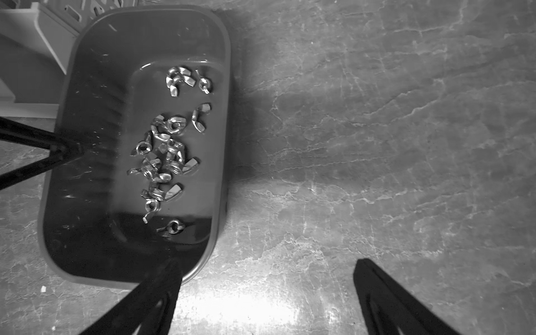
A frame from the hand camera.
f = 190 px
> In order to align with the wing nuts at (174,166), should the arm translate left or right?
Left
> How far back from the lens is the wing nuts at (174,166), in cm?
21.9 centimetres
